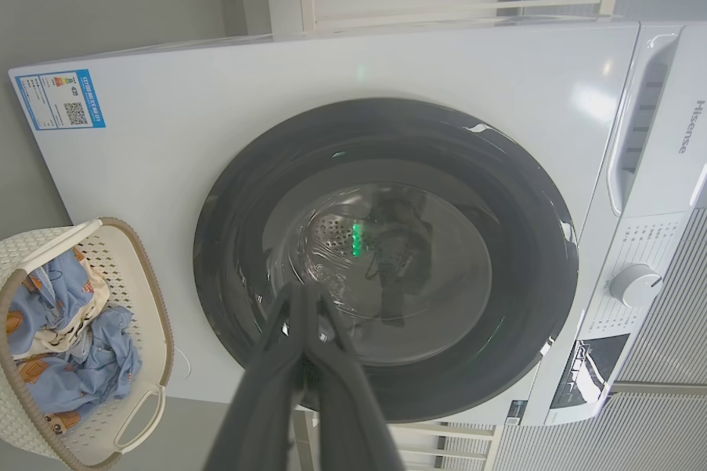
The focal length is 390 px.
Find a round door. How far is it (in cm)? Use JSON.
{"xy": [510, 184], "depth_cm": 39.6}
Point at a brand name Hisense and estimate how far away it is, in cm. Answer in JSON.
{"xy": [690, 128], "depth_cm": 36.7}
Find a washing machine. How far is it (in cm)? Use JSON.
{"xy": [167, 146], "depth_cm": 47.3}
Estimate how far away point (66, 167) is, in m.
0.513
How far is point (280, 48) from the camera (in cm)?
40.0
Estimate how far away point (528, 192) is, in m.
0.394
